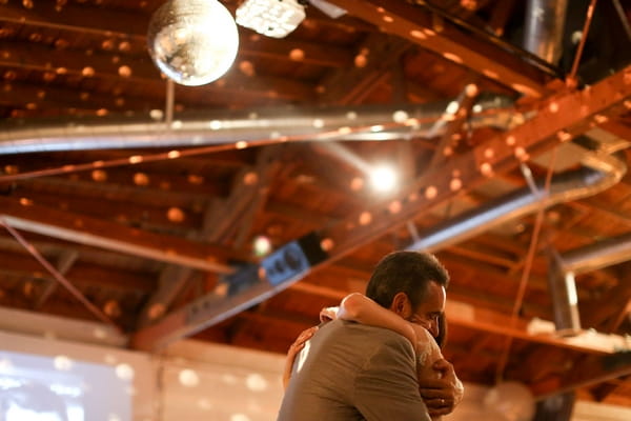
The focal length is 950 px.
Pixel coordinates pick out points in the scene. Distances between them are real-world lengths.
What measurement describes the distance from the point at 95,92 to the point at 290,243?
1350mm

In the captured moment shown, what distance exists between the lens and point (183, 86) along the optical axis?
5.11 m

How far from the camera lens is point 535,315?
788 cm

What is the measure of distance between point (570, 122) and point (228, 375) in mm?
3693

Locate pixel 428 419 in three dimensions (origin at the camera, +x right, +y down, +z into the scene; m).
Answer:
(0.17, 0.31, 1.40)

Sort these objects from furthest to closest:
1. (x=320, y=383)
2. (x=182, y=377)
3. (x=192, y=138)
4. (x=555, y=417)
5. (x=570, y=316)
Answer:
1. (x=555, y=417)
2. (x=182, y=377)
3. (x=570, y=316)
4. (x=192, y=138)
5. (x=320, y=383)

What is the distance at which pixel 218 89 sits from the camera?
5.24 metres

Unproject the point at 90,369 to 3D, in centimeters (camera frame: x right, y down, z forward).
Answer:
(-148, 105, 625)

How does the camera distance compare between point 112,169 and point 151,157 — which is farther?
point 112,169

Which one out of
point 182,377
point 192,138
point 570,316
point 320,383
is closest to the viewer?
point 320,383

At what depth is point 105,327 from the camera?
6.55 m

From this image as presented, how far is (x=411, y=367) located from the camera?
1.45 meters

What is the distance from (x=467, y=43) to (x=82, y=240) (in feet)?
8.21

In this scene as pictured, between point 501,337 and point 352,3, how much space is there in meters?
5.55

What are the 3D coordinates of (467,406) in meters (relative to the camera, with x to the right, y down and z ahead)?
(1.29, 1.66, 8.04)

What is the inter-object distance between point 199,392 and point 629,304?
10.2 feet

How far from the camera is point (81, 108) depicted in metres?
5.01

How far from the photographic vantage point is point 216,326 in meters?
7.20

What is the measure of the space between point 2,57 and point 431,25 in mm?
2111

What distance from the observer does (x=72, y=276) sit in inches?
249

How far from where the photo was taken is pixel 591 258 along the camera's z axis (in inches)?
218

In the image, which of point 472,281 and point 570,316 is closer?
point 570,316
